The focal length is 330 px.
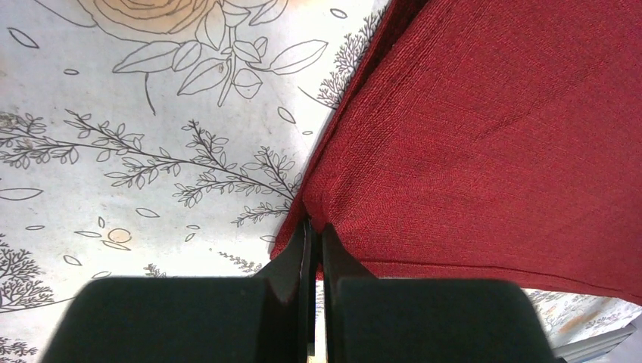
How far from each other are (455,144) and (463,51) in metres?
0.042

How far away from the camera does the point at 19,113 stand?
0.088 metres

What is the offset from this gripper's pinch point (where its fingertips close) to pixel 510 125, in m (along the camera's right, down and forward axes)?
(0.092, -0.047, 0.005)

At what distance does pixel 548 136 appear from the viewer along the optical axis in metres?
0.169

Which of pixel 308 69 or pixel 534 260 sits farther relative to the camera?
pixel 534 260

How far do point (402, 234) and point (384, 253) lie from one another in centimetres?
1.5

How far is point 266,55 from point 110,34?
0.138 ft

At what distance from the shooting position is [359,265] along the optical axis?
3.67 inches

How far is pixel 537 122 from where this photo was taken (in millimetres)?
160

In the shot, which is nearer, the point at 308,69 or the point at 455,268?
the point at 308,69

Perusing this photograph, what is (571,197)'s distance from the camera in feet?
0.699

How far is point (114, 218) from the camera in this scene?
11.6 cm

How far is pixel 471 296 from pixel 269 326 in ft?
0.077

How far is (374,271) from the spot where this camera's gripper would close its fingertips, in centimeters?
5.6

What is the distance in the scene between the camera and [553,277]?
0.910 ft

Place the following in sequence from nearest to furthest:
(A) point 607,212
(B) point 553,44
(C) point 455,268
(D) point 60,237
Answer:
1. (D) point 60,237
2. (B) point 553,44
3. (C) point 455,268
4. (A) point 607,212

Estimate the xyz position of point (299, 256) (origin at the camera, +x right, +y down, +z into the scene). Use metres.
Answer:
(-0.007, 0.022, 0.099)

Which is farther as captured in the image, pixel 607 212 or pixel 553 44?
pixel 607 212

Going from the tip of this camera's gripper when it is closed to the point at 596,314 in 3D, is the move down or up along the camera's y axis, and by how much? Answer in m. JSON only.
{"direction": "down", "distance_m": 0.159}

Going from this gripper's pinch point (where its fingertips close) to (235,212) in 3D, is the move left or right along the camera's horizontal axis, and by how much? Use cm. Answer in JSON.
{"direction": "left", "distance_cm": 3.3}

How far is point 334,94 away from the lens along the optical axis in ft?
0.387

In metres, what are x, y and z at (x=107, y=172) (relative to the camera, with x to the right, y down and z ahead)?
(-0.070, -0.004, 0.105)

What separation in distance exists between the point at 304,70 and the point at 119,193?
0.076m

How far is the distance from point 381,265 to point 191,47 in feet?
0.464

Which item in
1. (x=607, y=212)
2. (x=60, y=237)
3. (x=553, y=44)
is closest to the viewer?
(x=60, y=237)

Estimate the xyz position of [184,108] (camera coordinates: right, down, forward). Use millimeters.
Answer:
(-44, -24, 103)

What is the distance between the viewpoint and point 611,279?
331mm
